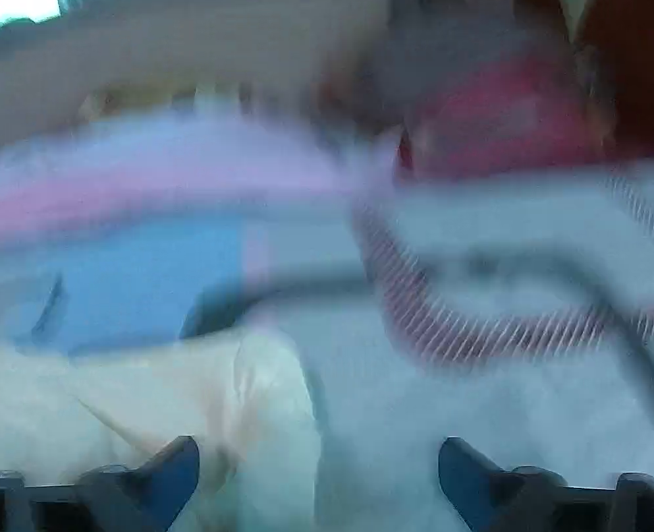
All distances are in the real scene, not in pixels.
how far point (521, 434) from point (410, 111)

I get 0.967 m.

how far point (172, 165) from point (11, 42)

I get 1.329 m.

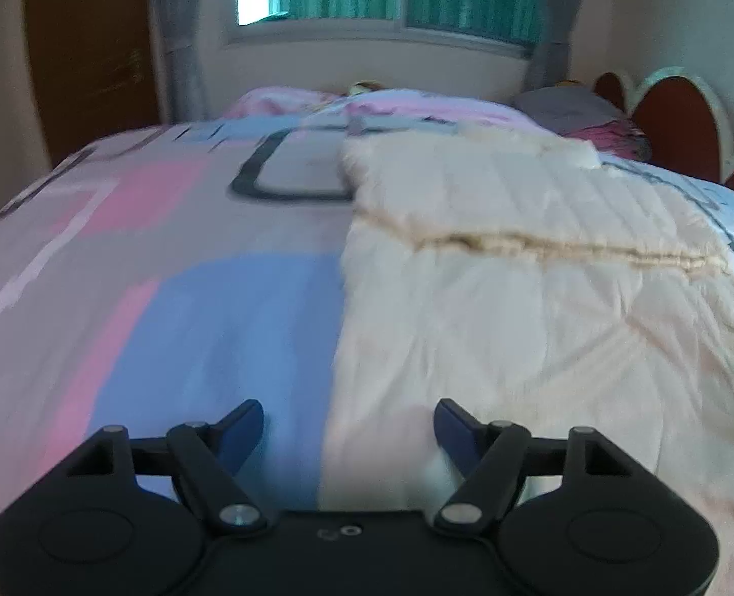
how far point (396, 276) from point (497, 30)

I get 2.017 m.

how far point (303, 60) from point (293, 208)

I get 1.641 m.

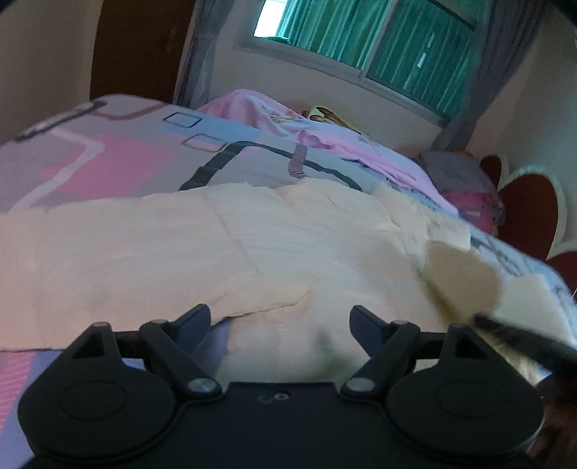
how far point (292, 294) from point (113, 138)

I get 0.364 m.

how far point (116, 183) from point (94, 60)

I get 2.153 m.

